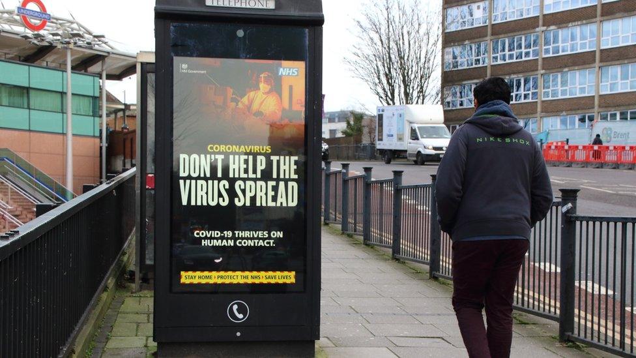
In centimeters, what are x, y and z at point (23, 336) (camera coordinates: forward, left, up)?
(342, 136, -73)

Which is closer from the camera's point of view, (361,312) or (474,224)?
(474,224)

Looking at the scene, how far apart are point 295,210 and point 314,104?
0.73m

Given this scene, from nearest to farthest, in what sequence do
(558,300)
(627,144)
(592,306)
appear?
1. (592,306)
2. (558,300)
3. (627,144)

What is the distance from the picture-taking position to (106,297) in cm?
643

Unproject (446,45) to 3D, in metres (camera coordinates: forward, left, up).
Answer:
(61.59, -10.67, 11.13)

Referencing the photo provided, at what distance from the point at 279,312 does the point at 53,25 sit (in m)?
37.3

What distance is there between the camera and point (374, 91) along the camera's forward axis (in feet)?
201

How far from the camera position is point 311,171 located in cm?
496

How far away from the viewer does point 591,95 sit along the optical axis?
1970 inches

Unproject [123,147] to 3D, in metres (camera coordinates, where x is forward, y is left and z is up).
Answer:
(47.47, 12.49, 2.01)

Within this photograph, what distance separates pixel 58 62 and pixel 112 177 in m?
38.2

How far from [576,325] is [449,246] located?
264 centimetres

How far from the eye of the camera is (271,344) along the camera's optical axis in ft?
16.5

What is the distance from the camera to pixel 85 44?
40188 millimetres

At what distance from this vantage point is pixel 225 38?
191 inches

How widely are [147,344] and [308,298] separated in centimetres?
133

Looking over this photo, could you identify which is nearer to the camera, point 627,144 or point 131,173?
point 131,173

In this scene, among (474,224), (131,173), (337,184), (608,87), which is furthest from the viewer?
(608,87)

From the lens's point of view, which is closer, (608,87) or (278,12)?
(278,12)

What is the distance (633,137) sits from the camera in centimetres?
3872

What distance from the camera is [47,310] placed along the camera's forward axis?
3.99 metres

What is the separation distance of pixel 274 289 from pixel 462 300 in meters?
1.27
